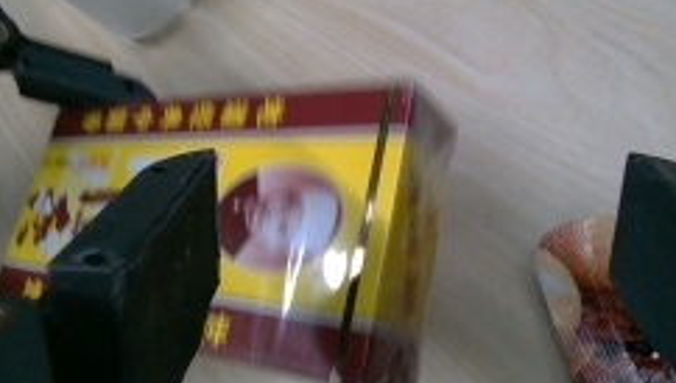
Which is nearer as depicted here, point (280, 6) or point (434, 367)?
point (434, 367)

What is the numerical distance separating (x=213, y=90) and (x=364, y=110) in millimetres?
136

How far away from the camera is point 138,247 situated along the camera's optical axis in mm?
68

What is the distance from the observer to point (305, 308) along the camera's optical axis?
0.118 m

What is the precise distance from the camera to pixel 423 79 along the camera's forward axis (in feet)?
0.681

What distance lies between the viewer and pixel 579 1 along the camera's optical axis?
19.4 cm

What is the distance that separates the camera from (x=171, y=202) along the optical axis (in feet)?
0.257

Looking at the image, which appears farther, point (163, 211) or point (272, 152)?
point (272, 152)

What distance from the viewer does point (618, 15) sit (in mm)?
186

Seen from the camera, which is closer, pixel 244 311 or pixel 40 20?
pixel 244 311

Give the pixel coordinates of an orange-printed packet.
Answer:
(660, 367)

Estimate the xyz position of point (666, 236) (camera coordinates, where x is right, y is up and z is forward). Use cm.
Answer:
(4.7, -0.6, 8.5)

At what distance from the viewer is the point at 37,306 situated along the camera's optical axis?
66 mm

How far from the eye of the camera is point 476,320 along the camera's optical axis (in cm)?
16.8

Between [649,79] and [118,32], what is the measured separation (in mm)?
215

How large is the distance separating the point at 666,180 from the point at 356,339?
0.058 metres

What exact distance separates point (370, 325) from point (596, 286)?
0.071 meters

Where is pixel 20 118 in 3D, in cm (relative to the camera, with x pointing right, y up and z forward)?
(-15.5, 3.6, 30.0)
